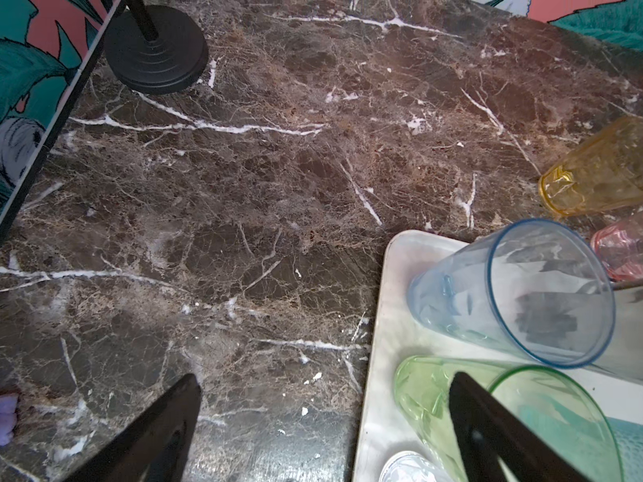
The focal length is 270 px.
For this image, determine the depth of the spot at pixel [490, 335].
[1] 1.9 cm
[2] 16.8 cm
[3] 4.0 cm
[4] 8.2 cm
2
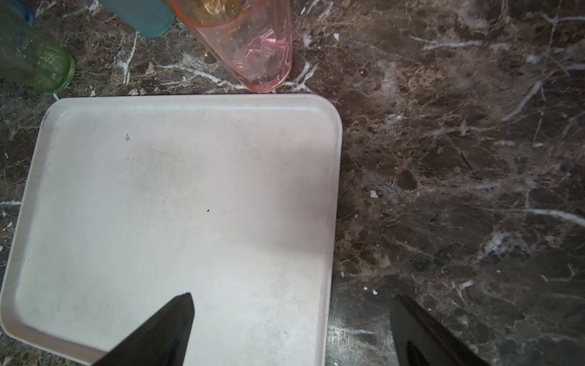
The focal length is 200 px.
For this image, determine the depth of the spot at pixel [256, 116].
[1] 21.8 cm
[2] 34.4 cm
1
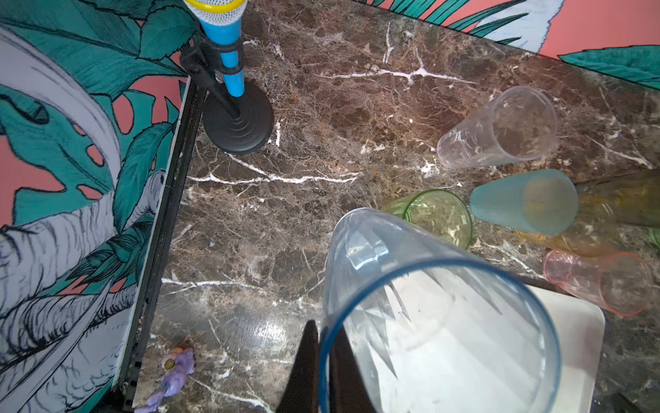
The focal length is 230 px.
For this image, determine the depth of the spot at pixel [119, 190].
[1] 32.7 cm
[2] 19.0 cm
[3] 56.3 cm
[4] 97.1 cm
1
